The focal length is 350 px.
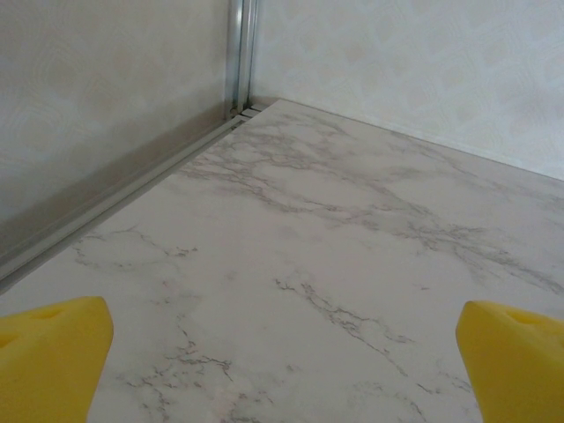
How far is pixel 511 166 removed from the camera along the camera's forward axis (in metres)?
0.442

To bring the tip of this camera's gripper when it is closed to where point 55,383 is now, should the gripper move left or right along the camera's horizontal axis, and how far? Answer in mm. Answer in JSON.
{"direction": "left", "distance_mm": 50}

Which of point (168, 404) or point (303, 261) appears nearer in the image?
point (168, 404)

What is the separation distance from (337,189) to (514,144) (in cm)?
26.1

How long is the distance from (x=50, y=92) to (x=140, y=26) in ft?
0.368

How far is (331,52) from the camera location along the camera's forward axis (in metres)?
0.465

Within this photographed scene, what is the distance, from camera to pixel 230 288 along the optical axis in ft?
0.766

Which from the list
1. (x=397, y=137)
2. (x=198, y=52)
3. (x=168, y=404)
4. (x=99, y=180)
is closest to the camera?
(x=168, y=404)

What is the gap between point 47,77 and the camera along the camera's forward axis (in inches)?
10.45

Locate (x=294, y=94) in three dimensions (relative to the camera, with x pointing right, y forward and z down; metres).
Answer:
(0.021, 0.519, -0.174)

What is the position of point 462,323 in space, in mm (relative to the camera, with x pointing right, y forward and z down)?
(50, 94, 31)

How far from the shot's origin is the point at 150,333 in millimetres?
200

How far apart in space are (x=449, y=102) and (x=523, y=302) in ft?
0.907

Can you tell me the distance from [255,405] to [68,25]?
301mm

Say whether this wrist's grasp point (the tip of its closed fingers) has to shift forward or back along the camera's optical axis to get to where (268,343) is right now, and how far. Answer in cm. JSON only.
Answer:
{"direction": "forward", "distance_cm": 11.0}

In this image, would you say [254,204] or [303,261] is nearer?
[303,261]

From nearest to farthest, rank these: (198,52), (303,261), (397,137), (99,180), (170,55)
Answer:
(303,261), (99,180), (170,55), (198,52), (397,137)

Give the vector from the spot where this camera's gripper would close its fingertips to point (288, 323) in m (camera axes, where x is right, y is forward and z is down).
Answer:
(0.004, 0.122, 0.042)

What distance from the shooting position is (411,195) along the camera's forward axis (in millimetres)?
357

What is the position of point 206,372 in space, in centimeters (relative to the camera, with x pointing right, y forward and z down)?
(-4.0, 18.7, 8.8)

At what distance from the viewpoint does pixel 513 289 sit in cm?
26.7

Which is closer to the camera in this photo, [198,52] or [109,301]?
[109,301]

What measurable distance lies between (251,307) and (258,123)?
0.928 ft

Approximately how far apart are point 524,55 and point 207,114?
400 millimetres

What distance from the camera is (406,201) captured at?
1.137 ft

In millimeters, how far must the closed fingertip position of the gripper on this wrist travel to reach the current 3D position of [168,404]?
117

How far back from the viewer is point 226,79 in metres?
0.513
